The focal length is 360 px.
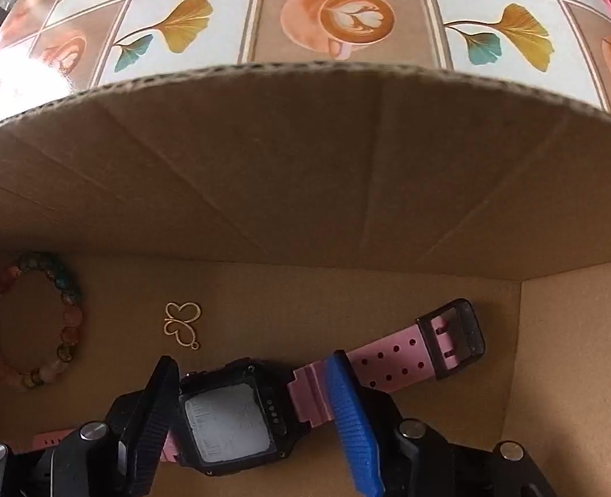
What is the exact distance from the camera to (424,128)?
0.124 ft

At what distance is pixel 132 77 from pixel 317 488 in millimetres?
232

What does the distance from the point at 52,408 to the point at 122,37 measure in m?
0.233

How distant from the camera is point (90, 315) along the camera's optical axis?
146mm

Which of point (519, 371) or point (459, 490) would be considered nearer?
point (459, 490)

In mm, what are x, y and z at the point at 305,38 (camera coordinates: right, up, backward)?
(4, 109, -162)

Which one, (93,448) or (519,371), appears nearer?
(93,448)

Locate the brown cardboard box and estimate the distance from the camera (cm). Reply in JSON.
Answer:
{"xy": [253, 172], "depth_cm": 5.4}

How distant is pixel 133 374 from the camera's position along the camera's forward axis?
140 millimetres

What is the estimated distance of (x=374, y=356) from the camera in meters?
0.116

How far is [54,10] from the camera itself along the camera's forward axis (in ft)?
0.667

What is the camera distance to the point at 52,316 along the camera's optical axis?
147 millimetres

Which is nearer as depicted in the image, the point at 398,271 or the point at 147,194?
the point at 147,194

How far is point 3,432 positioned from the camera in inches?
5.56

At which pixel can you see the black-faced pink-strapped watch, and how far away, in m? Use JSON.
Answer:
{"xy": [230, 423], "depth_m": 0.106}

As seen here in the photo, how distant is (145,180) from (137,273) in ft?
0.335

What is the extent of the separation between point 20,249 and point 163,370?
129 millimetres

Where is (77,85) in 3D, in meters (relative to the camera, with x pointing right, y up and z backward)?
(-0.142, 0.112, -0.178)

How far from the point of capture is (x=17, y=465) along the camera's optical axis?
0.050m
